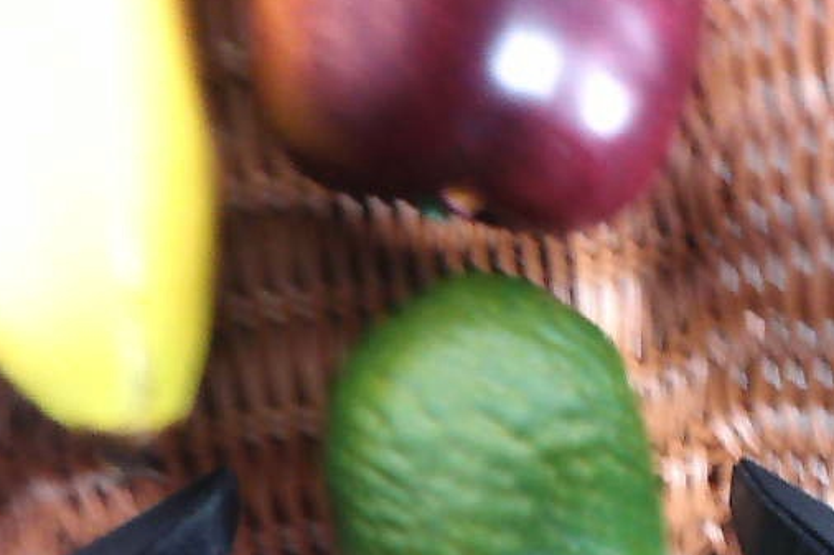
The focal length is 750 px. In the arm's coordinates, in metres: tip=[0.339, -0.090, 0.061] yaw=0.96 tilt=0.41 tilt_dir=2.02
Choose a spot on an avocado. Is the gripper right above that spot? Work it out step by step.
Avocado: pixel (500, 521)
Spot straight below the gripper: (493, 485)
Error right in the image ~ -0.003 m
Error up in the image ~ -0.001 m
Image right, in the arm's axes = (cos(yaw), sin(yaw)) = (cos(0.96), sin(0.96)) = (0.574, 0.819)
Image up, in the arm's axes = (-sin(yaw), cos(yaw)) = (-0.819, 0.574)
Move = error right * image right + error up * image up = -0.003 * (0.574, 0.819) + (-0.001) * (-0.819, 0.574) = (-0.001, -0.003) m
New position = tip + move = (0.339, -0.090) + (-0.001, -0.003) = (0.338, -0.093) m
Distance to move = sqrt((-0.001)**2 + (-0.003)**2) = 0.003 m
Lined up (within 0.02 m)? 0.003 < 0.02, so yes
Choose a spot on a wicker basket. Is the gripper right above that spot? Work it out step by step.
Wicker basket: pixel (805, 239)
Spot straight below the gripper: (493, 485)
Error right in the image ~ 0.058 m
Error up in the image ~ 0.042 m
Image right, in the arm's axes = (cos(yaw), sin(yaw)) = (cos(0.96), sin(0.96)) = (0.574, 0.819)
Image up, in the arm's axes = (-sin(yaw), cos(yaw)) = (-0.819, 0.574)
Move = error right * image right + error up * image up = 0.058 * (0.574, 0.819) + 0.042 * (-0.819, 0.574) = (-0.001, 0.072) m
New position = tip + move = (0.339, -0.090) + (-0.001, 0.072) = (0.338, -0.018) m
Distance to move = sqrt((-0.001)**2 + 0.072**2) = 0.072 m
Lined up (within 0.02 m)? 0.072 >= 0.02, so no
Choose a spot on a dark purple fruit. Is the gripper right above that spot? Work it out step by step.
Dark purple fruit: pixel (491, 58)
Spot straight below the gripper: (493, 485)
Error right in the image ~ -0.006 m
Error up in the image ~ 0.061 m
Image right, in the arm's axes = (cos(yaw), sin(yaw)) = (cos(0.96), sin(0.96)) = (0.574, 0.819)
Image up, in the arm's axes = (-sin(yaw), cos(yaw)) = (-0.819, 0.574)
Move = error right * image right + error up * image up = -0.006 * (0.574, 0.819) + 0.061 * (-0.819, 0.574) = (-0.053, 0.030) m
New position = tip + move = (0.339, -0.090) + (-0.053, 0.030) = (0.286, -0.060) m
Distance to move = sqrt((-0.053)**2 + 0.030**2) = 0.061 m
Lined up (within 0.02 m)? 0.061 >= 0.02, so no
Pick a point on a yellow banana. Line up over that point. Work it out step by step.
Yellow banana: pixel (63, 157)
Spot straight below the gripper: (493, 485)
Error right in the image ~ -0.060 m
Error up in the image ~ 0.049 m
Image right, in the arm's axes = (cos(yaw), sin(yaw)) = (cos(0.96), sin(0.96)) = (0.574, 0.819)
Image up, in the arm's axes = (-sin(yaw), cos(yaw)) = (-0.819, 0.574)
Move = error right * image right + error up * image up = -0.060 * (0.574, 0.819) + 0.049 * (-0.819, 0.574) = (-0.075, -0.021) m
New position = tip + move = (0.339, -0.090) + (-0.075, -0.021) = (0.264, -0.111) m
Distance to move = sqrt((-0.075)**2 + (-0.021)**2) = 0.078 m
Lined up before the move (within 0.02 m)? 0.078 >= 0.02, so no
